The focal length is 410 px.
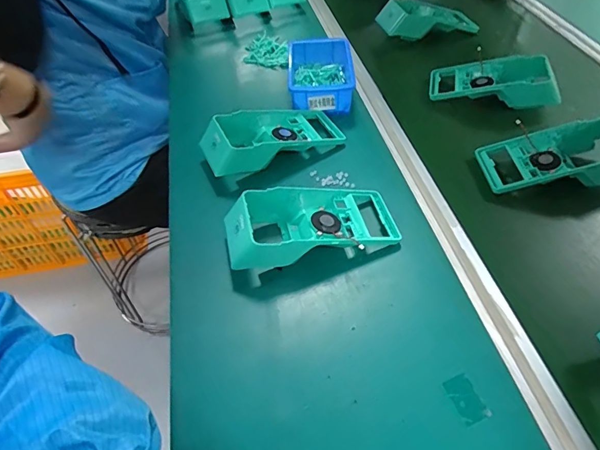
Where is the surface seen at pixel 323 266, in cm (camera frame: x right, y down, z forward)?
(2.6, 4.5, 45.3)

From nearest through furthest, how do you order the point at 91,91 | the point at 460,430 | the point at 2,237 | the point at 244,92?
the point at 460,430
the point at 91,91
the point at 244,92
the point at 2,237

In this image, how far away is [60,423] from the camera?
0.263 m

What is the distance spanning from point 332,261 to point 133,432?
0.823 feet

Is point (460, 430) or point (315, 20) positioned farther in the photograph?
point (315, 20)

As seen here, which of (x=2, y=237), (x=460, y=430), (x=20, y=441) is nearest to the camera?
(x=20, y=441)

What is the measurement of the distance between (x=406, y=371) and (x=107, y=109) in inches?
24.17

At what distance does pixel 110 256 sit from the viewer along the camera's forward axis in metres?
1.316

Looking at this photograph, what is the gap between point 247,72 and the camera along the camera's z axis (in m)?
0.748

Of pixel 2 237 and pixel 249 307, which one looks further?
pixel 2 237

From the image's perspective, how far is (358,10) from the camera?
0.968m

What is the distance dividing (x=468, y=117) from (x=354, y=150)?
0.289 metres

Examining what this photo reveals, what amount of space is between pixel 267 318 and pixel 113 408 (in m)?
0.162

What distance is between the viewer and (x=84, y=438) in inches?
10.17

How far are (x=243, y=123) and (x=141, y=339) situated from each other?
2.775 feet

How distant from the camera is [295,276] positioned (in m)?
0.444

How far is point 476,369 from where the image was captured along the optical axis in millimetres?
370

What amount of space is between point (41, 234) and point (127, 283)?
0.304m

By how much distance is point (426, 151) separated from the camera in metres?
0.789

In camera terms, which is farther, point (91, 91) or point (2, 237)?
point (2, 237)

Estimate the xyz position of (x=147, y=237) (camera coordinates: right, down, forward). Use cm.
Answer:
(-47.8, 3.9, 129.1)

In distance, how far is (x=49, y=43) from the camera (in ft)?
1.975

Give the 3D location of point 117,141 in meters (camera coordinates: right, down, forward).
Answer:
(-0.317, -0.145, 0.720)
